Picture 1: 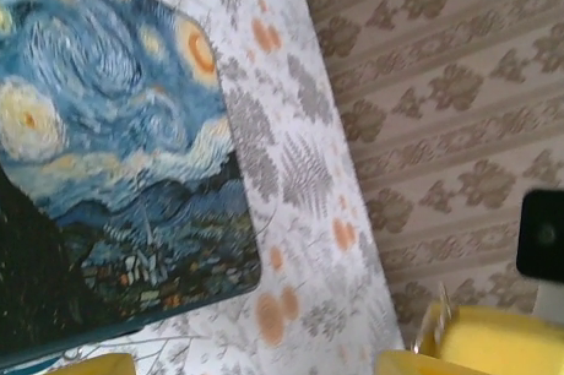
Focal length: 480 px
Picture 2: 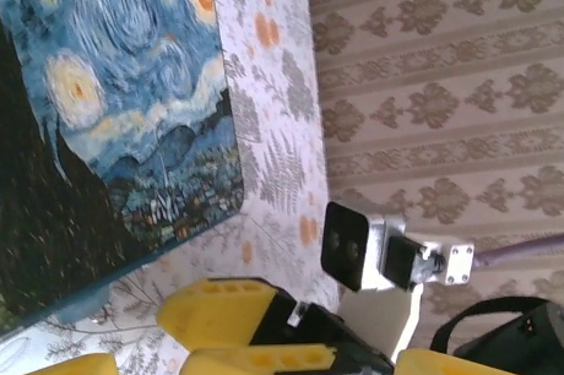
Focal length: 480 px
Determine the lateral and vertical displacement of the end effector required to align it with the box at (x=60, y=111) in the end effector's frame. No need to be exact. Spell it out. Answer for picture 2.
left six centimetres; up three centimetres
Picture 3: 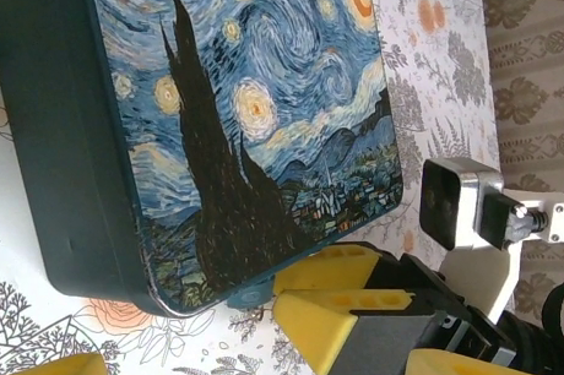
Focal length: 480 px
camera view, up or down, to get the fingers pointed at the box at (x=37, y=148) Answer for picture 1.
up
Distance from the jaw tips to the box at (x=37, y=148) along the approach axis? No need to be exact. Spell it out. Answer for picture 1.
five centimetres
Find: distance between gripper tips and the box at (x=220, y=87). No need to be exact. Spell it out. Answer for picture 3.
ten centimetres
